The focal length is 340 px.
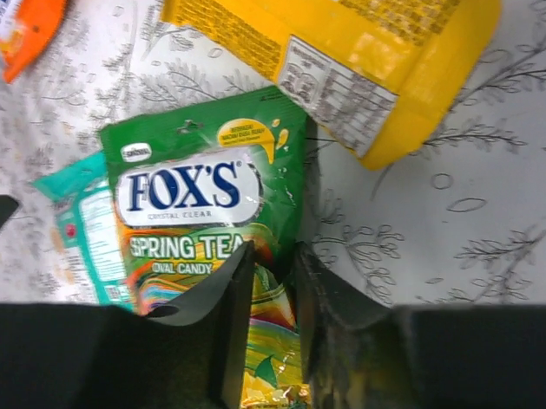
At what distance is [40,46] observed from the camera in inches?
9.98

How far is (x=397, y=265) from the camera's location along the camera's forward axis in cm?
13.3

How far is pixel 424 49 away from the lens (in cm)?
9.4

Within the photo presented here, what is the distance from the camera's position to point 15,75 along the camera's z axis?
0.917 ft

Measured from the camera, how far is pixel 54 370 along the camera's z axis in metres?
0.030

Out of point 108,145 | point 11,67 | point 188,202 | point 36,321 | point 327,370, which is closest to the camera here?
point 36,321

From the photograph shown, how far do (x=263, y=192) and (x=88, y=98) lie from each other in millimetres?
179

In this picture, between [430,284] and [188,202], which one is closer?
[430,284]

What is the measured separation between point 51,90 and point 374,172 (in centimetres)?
27.4

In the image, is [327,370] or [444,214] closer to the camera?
[327,370]

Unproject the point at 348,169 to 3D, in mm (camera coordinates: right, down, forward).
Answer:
(30, -14, 136)

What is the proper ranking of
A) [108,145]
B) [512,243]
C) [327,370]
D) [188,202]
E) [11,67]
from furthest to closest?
[11,67], [108,145], [188,202], [512,243], [327,370]

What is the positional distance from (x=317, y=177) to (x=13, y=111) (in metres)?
0.343

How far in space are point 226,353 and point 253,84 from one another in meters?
0.117

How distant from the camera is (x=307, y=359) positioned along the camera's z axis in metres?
0.103

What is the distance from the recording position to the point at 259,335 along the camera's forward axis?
0.142 m

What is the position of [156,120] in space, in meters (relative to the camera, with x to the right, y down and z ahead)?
(-0.061, -0.044, 0.180)

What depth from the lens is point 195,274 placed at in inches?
6.30

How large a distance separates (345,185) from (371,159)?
26 millimetres

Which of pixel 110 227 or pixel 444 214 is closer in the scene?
pixel 444 214

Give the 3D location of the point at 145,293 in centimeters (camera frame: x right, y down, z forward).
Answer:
(-6.8, 4.7, 18.0)

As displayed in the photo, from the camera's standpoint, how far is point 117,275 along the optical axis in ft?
0.739

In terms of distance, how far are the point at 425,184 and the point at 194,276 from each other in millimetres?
109
